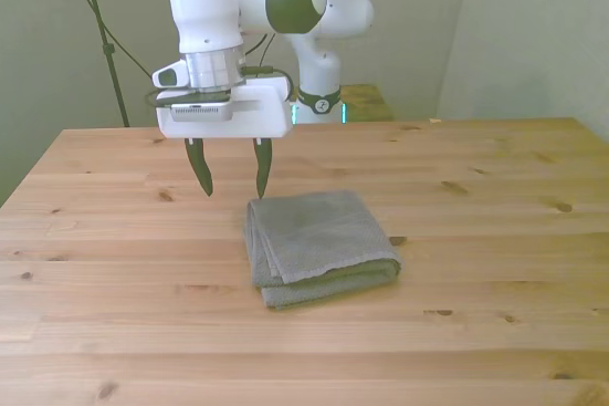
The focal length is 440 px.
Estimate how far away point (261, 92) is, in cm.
57.6
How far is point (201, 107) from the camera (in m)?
0.620
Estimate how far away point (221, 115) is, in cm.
61.1
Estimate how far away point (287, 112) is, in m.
0.596
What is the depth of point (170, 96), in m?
0.619
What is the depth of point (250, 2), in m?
0.582
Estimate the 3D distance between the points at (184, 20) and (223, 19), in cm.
5.0
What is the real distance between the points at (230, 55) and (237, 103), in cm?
6.6
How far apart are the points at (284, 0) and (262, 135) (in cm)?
17.8
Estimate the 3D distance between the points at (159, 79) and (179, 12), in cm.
10.1
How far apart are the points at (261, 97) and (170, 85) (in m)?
0.129
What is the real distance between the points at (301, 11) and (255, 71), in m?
0.096
